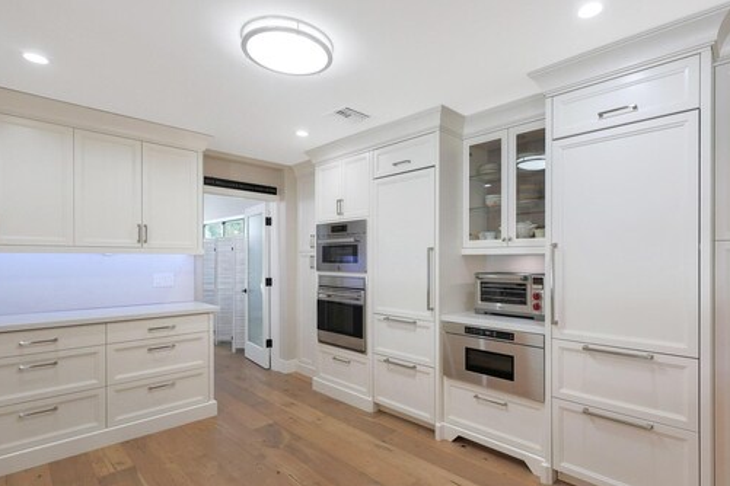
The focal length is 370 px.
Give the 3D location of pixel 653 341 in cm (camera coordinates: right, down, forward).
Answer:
(149, 51, 172)

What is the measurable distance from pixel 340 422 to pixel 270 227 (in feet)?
8.38

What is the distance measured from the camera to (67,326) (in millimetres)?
2817

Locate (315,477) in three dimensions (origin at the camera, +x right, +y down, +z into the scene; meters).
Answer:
(-0.30, 1.51, 2.33)

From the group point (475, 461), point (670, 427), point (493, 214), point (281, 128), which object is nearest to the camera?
point (670, 427)

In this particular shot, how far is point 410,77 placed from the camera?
2.38 m

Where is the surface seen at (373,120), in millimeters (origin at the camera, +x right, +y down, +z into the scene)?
(99, -1015, 3129)

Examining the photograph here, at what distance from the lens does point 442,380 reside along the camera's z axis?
278 cm

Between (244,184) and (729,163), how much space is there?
13.8 feet

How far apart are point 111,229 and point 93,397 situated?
4.26ft

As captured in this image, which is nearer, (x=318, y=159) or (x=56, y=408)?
(x=56, y=408)

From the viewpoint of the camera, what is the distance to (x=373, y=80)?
2.44 meters

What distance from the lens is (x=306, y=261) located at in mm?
4546

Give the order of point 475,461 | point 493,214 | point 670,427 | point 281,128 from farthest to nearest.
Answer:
1. point 281,128
2. point 493,214
3. point 475,461
4. point 670,427

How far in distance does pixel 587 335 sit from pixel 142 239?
348 cm

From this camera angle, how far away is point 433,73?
2.32 m

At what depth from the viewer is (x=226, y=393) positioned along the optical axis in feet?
12.9

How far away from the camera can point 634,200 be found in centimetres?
182

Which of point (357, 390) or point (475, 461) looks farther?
point (357, 390)

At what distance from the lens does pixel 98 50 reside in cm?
225

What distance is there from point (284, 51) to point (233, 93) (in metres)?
0.88

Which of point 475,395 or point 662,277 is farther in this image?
point 475,395

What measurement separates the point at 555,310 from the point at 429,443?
4.74ft
